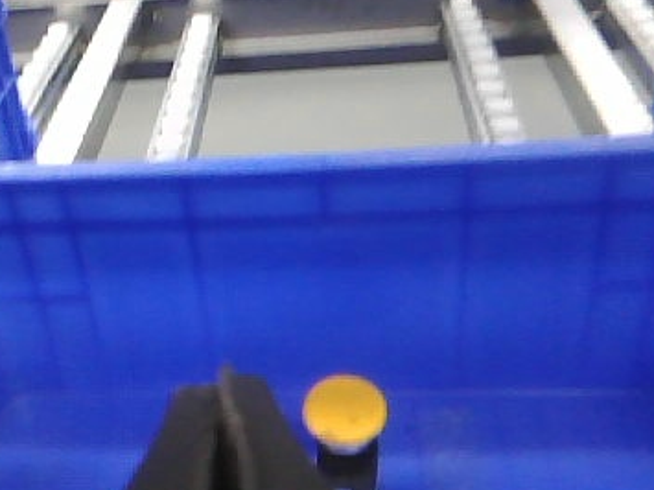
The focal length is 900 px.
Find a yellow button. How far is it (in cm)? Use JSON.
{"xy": [345, 408], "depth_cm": 41.3}
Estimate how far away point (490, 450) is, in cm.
47.0
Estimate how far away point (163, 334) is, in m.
0.505
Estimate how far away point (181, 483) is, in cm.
8.8
